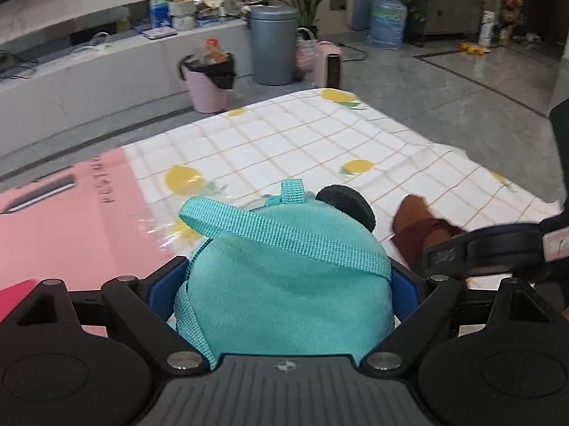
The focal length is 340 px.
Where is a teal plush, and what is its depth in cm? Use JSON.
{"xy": [284, 286], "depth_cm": 10.5}
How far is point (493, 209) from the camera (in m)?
0.354
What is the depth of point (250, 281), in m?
0.106
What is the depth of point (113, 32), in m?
1.465
